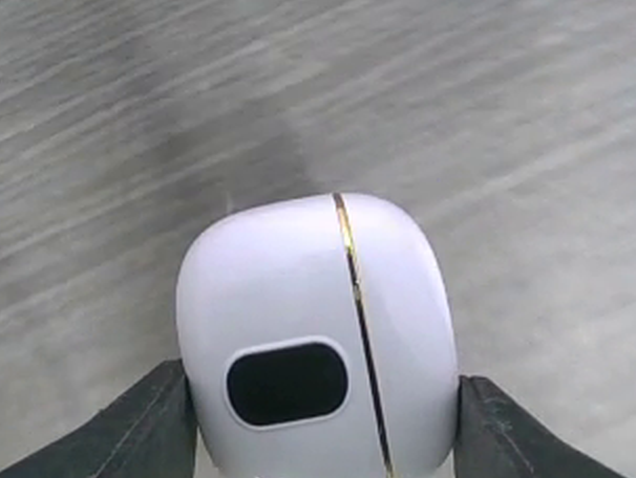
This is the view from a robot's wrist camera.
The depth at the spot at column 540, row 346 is 0.203 metres.
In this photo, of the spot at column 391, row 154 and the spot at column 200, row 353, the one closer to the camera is the spot at column 200, row 353.
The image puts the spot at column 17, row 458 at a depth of 0.201 metres.
